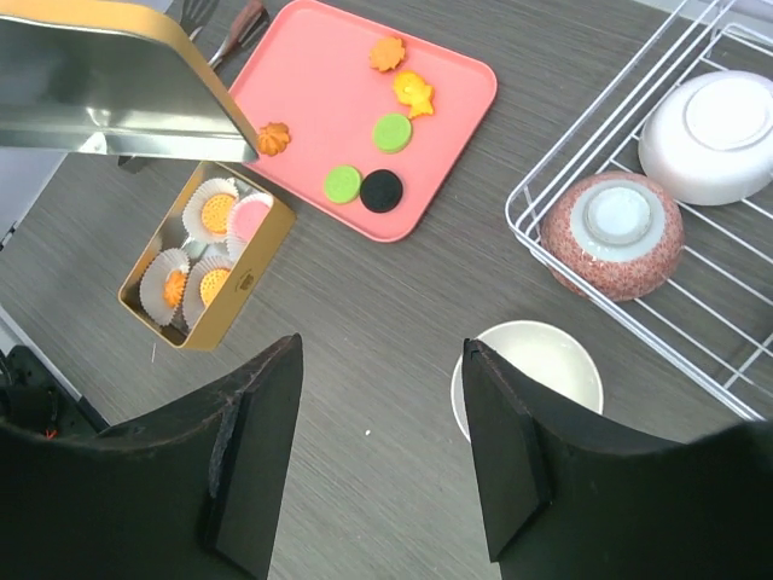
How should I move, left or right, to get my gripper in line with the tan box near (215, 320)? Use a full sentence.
In this image, the tan box sits on the gripper's left.

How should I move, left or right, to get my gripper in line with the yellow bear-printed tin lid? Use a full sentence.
In this image, the yellow bear-printed tin lid sits on the gripper's left.

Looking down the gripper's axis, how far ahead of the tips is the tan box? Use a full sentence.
Depth-wise, along the approach, the tan box lies in front of the fingers by 21.7 centimeters.

